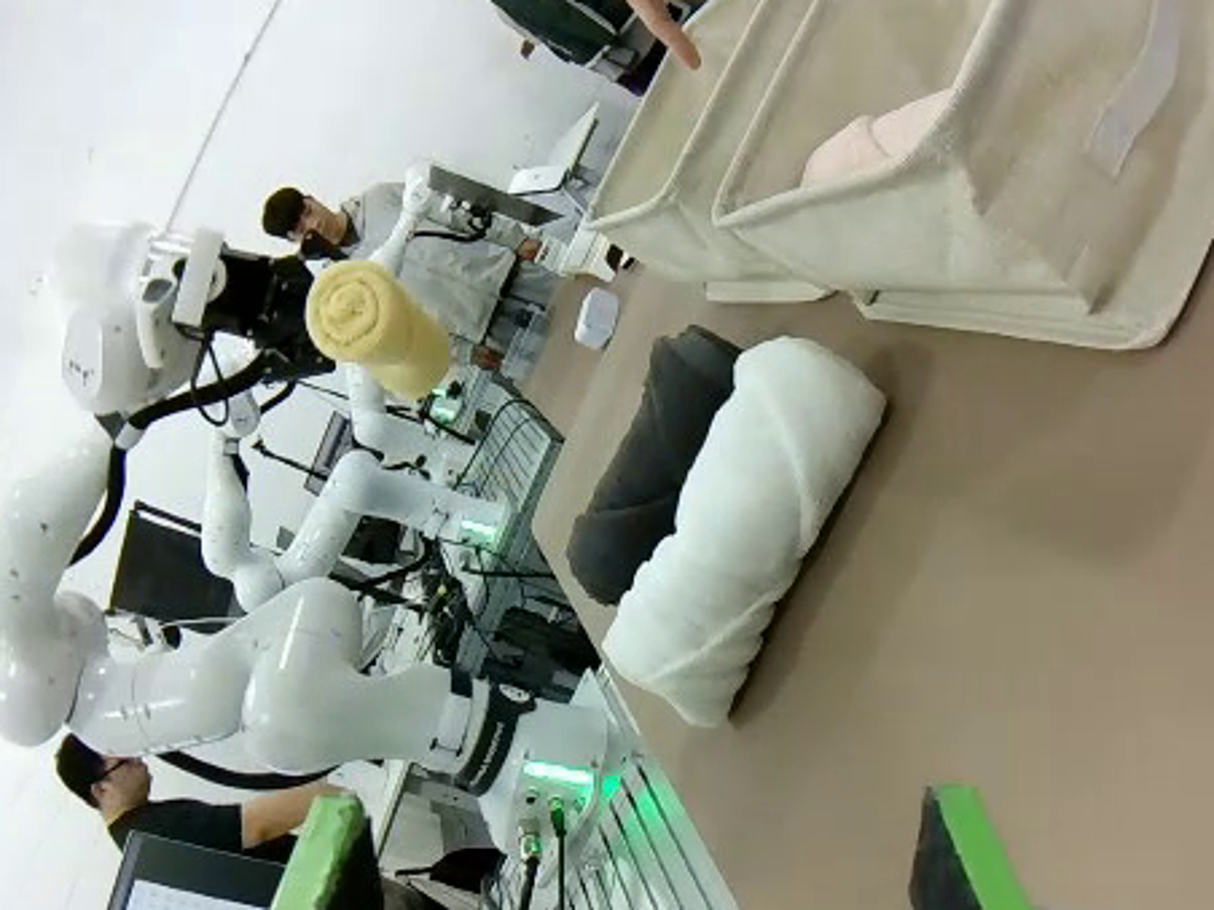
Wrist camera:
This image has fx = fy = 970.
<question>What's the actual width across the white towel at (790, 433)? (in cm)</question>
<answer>7.5</answer>
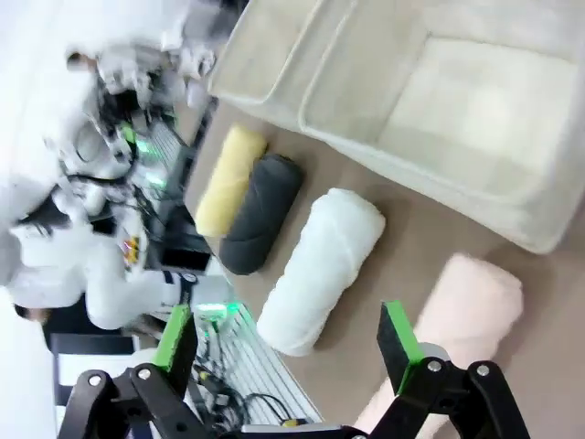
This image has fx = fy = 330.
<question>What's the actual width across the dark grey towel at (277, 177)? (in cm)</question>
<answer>7.0</answer>
